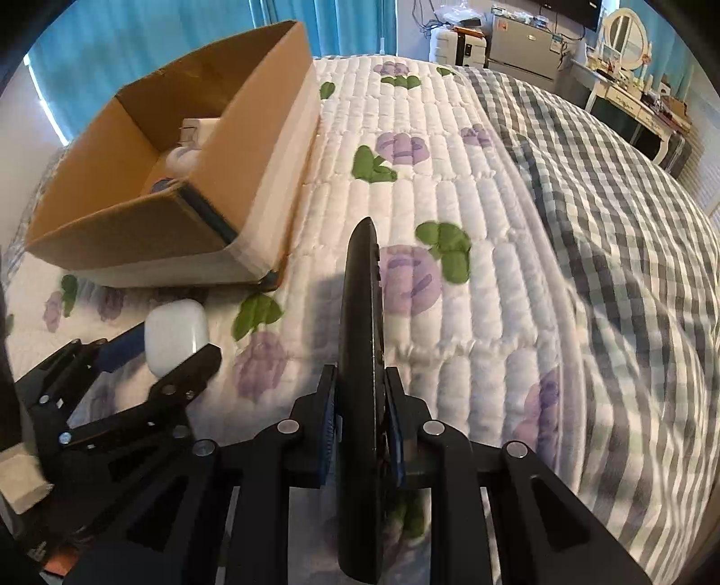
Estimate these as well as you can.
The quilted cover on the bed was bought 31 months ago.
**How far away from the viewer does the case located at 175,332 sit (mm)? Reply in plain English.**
The distance between the camera and the case located at 175,332 comes out to 129 mm.

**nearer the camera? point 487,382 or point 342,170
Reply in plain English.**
The nearer to the camera, of point 487,382 and point 342,170, is point 487,382.

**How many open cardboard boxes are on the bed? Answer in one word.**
One

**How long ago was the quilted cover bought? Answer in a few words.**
31 months ago

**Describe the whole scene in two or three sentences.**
A black gripper holds a slim dark object upright over a bed with a quilted, flower-patterned cover and a checked sheet. An open cardboard box sits on the bed to the left, near a second black gripper that has a white object by it. Blue curtains, a dressing table and other furniture are in the background.

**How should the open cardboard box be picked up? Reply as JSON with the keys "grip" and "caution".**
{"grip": "hold it by two opposite sides", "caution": "keep it upright so the things inside do not fall out"}

